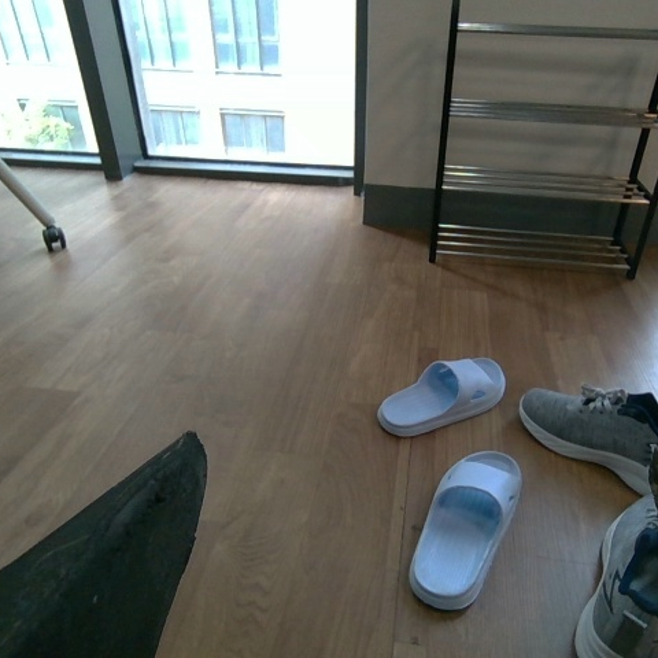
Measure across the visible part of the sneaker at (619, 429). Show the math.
Actual size ≈ 10.8 cm
Opposite edges: (602, 465), (637, 394)
Size in the image = √((637 − 602)² + (465 − 394)²) = 79 px
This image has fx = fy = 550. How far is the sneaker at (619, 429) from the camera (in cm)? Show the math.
Depth = focal length × actual size / size in the image = 550 × 10.8 / 79 = 75.2 cm
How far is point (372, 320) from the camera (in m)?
1.064
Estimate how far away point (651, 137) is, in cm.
128.6
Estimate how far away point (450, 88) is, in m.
1.173
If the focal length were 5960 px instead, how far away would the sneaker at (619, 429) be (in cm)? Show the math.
Depth = focal length × actual size / size in the image = 5960 × 10.8 / 79 = 814.8 cm
